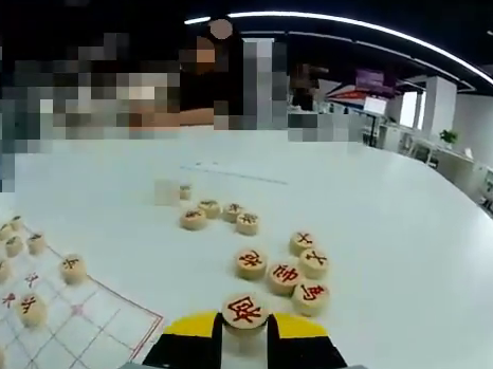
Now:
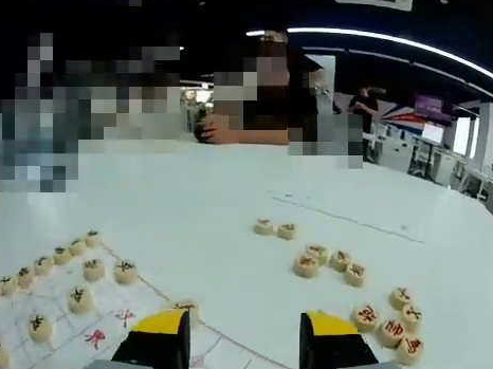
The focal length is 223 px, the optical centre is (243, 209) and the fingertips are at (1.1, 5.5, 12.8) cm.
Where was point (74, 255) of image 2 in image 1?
[2, 239]
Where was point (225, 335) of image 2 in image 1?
[103, 285]
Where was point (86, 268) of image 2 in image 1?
[7, 245]
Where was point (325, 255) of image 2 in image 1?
[216, 208]
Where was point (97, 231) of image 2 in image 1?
[20, 215]
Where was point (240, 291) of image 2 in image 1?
[126, 245]
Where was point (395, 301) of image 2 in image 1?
[292, 247]
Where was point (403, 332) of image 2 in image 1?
[298, 278]
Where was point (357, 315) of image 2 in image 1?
[238, 260]
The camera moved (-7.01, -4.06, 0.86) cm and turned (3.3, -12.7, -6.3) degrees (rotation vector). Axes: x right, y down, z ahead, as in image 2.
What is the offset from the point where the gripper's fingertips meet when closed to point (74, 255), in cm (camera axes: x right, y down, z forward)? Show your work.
In image 1: (2, 239)
Lens distortion: too large to triangulate
Estimated depth: about 21.8 cm
Right of the camera: about -21.3 cm
Down from the camera: about 5.9 cm
From the fingertips = (right, down, depth) - fingertips = (-21.3, 5.9, 21.8) - (1.1, 5.5, 12.8) = (-22.4, 0.4, 9.0) cm
Between the fingers? no
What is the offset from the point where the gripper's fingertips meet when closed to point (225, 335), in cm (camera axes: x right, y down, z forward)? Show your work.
In image 1: (103, 285)
Lens distortion: too large to triangulate
Estimated depth: about 15.6 cm
Right of the camera: about -1.4 cm
Down from the camera: about 10.0 cm
From the fingertips = (right, down, depth) - fingertips = (-1.4, 10.0, 15.6) - (1.1, 5.5, 12.8) = (-2.5, 4.5, 2.8) cm
Between the fingers? no
